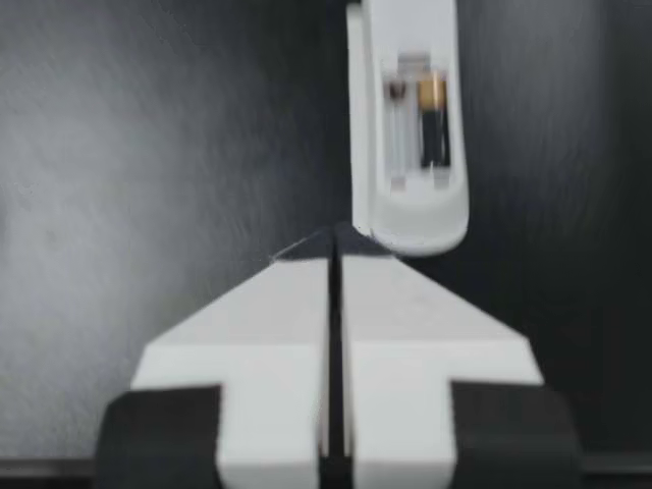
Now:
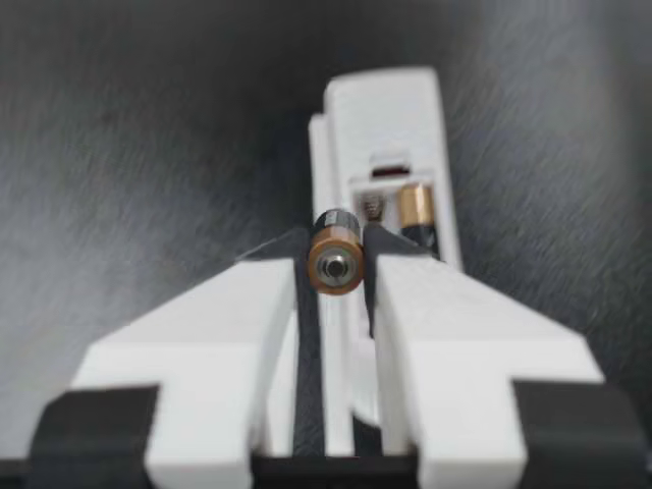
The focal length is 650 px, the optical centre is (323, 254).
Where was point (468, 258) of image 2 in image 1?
[469, 131]
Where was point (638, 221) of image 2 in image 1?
[605, 106]
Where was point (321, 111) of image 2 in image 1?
[358, 1]
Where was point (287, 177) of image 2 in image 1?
[327, 58]
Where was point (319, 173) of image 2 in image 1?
[353, 56]
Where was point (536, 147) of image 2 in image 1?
[531, 40]
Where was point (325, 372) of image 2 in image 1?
[355, 215]
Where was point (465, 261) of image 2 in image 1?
[466, 133]
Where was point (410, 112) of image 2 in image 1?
[431, 9]
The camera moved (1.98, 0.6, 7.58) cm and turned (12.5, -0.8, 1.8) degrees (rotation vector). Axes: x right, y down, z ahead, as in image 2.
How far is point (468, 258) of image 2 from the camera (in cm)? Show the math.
In image 1: (469, 131)
Lens distortion: small
Without the rotation = (469, 131) rotated by (-12.5, 0.8, -1.8) degrees = (474, 269)
Parallax in y = 269 - 258 = 11 px
Pixels from centre = 269 - 254 = 15 px
Depth = (focal length · move down - pixels from centre · move ahead) / parallax = (650 · 0.6 - 15 · 7.58) / 11 = (390 - 113.7) / 11 = 276.3 / 11 = 25.1 cm
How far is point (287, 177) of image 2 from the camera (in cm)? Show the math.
In image 1: (327, 58)
Lens distortion: small
Without the rotation = (327, 58) rotated by (-12.5, 0.8, -1.8) degrees = (332, 205)
Parallax in x = 332 - 287 = 45 px
Pixels from centre = 332 - 323 = 9 px
Depth = (focal length · move right - pixels from centre · move ahead) / parallax = (650 · 1.98 - 9 · 7.58) / 45 = (1287 - 68.22) / 45 = 1218.78 / 45 = 27.1 cm
